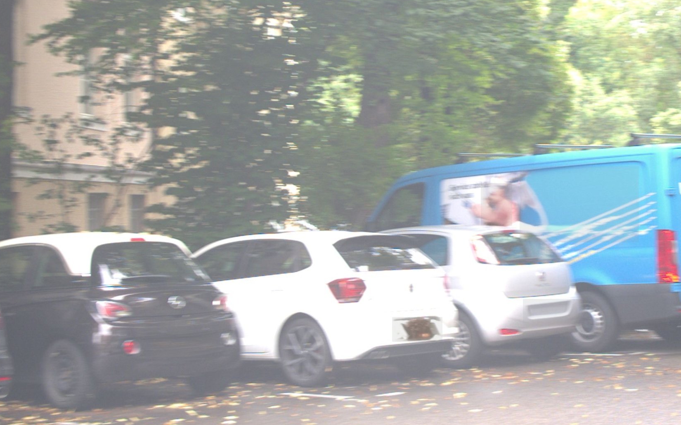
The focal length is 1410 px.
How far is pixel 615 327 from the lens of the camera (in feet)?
51.4

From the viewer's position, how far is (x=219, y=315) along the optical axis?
11874 millimetres

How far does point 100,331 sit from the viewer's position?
444 inches

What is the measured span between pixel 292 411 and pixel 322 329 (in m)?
1.73

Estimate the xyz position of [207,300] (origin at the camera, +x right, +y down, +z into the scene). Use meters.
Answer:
(-1.11, 0.73, 11.83)

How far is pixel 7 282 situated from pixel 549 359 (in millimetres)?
7410

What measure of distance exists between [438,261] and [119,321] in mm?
3664

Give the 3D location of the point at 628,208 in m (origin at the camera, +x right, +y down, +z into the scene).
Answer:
(3.15, -0.04, 15.47)

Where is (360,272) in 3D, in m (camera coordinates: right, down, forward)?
(0.18, 0.53, 12.71)

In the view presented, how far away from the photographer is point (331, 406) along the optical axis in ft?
37.4

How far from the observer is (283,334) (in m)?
13.2

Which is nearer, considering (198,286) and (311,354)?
(198,286)

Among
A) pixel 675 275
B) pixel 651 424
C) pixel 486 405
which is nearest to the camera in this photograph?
pixel 651 424

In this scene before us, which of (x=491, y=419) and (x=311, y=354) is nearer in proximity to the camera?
(x=491, y=419)

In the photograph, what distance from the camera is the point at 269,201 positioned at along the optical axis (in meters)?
17.8

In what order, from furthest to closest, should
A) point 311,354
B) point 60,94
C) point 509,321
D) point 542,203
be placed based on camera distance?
1. point 60,94
2. point 542,203
3. point 509,321
4. point 311,354

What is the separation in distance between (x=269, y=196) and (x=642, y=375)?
19.6 feet

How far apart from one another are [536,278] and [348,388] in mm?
2590

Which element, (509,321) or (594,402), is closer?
(594,402)

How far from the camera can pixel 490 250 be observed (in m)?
14.4

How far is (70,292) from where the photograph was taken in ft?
38.1

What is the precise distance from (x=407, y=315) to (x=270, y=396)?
1443 mm

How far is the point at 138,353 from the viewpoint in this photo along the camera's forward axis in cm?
1142
